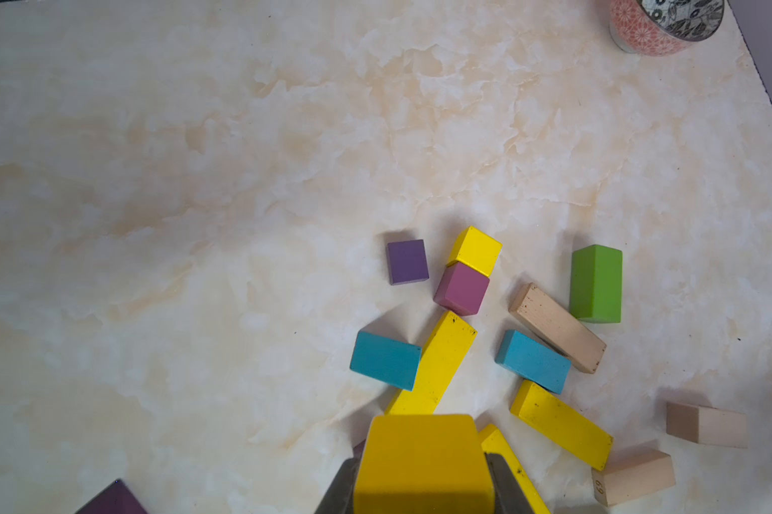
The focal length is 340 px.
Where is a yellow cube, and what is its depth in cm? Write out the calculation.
Location: (422, 487)
Edges: (353, 507), (493, 507)
Size in the image = 493 − 353 = 140 px
Physical size ≈ 3.0 cm
Depth = focal length × physical size ÷ size in the image = 340 × 3.0 ÷ 140 = 7.3 cm
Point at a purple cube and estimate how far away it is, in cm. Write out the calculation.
Location: (462, 286)
Edges: (451, 310), (472, 269)
Size in the image = √((472 − 451)² + (310 − 269)²) = 46 px
Physical size ≈ 3.4 cm
Depth = focal length × physical size ÷ size in the image = 340 × 3.4 ÷ 46 = 25.1 cm
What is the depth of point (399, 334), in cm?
27.0
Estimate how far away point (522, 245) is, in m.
0.310
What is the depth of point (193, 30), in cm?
25.8
